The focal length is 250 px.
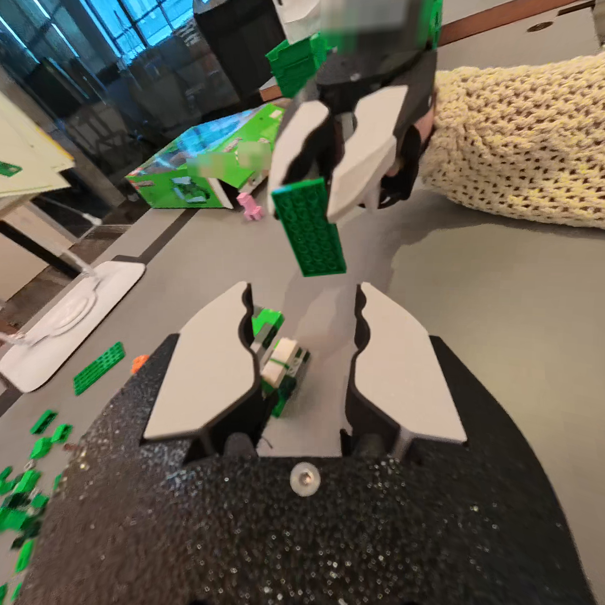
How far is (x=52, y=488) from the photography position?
229 mm

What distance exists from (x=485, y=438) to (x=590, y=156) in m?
0.243

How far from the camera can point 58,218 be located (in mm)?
2988

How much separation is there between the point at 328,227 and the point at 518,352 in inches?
5.89

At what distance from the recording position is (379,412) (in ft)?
0.216

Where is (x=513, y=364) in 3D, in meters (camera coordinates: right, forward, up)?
(0.136, 0.164, -0.040)

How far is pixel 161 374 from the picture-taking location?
0.076 meters

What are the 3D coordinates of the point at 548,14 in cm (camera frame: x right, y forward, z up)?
(44.7, 46.2, 52.3)

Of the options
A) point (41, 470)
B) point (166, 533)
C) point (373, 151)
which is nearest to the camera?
point (166, 533)

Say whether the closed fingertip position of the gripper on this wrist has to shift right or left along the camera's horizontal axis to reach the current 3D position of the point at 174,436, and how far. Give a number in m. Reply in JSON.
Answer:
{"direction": "left", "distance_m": 0.032}

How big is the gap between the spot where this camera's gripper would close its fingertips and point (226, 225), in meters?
0.324

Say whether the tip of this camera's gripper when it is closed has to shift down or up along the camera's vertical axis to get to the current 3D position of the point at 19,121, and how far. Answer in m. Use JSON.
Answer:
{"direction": "up", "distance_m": 0.232}

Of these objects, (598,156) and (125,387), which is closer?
(125,387)

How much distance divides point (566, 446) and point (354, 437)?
11.1cm

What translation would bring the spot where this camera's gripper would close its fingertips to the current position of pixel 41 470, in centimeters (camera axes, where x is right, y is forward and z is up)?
(-25.3, 10.1, -17.1)

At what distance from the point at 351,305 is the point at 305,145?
13.4cm

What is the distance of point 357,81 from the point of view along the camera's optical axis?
0.163 meters

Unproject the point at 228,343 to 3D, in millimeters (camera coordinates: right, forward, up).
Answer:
(-25, 87, -14)

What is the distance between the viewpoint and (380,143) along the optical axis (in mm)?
135

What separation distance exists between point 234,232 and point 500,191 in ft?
1.078

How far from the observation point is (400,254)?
252 millimetres

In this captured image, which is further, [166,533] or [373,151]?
[373,151]

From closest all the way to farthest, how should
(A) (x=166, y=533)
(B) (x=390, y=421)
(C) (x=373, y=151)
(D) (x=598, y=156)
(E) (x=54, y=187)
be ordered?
(A) (x=166, y=533) < (B) (x=390, y=421) < (C) (x=373, y=151) < (D) (x=598, y=156) < (E) (x=54, y=187)

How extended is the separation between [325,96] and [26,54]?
549.0 centimetres

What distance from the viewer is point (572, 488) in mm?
125

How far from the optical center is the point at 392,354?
0.084 meters

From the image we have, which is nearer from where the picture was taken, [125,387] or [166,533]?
[166,533]
